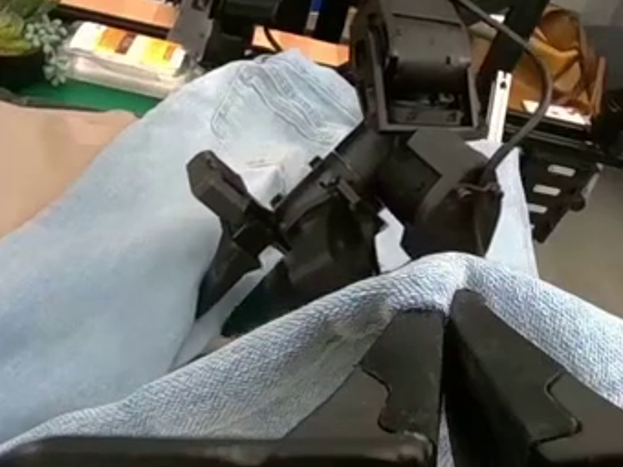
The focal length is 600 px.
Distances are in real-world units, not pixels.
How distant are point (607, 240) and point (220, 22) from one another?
197.4cm

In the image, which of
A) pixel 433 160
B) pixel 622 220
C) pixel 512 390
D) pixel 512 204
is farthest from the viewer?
pixel 622 220

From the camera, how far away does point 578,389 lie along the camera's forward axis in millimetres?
65

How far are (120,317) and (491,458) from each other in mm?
344

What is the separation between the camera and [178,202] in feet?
1.497

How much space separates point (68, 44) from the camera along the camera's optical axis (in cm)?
70.3

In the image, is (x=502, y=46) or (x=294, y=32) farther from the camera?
(x=294, y=32)

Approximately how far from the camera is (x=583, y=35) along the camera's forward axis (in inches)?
56.98

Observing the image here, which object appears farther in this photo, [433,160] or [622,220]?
[622,220]

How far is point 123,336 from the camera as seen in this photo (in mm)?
378

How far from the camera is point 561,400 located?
0.207 feet

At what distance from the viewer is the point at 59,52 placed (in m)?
0.698

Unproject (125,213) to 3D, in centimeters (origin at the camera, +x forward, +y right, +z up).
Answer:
(43.1, -13.0, 1.4)

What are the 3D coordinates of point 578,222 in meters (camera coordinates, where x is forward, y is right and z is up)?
(2.280, 1.067, 0.043)

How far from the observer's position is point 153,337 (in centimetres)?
39.1

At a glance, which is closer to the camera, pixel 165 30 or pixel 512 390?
pixel 512 390

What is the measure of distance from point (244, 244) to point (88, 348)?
0.364 feet

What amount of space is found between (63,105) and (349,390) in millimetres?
688

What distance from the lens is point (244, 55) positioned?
0.803 m

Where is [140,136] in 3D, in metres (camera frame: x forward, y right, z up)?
(0.491, -0.137, 0.079)

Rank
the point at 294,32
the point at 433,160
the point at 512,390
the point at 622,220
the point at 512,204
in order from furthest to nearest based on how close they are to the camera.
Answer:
the point at 622,220, the point at 294,32, the point at 512,204, the point at 433,160, the point at 512,390

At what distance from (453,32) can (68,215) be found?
0.284m

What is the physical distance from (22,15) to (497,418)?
0.734 meters
